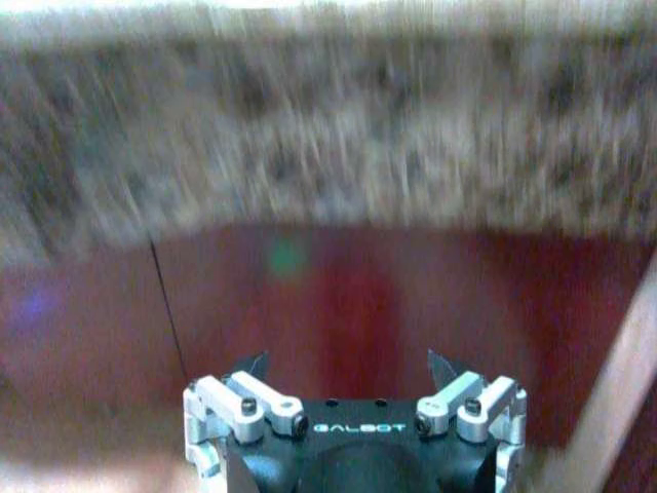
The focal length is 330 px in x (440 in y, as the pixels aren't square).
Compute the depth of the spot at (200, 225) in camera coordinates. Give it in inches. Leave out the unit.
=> 18.5
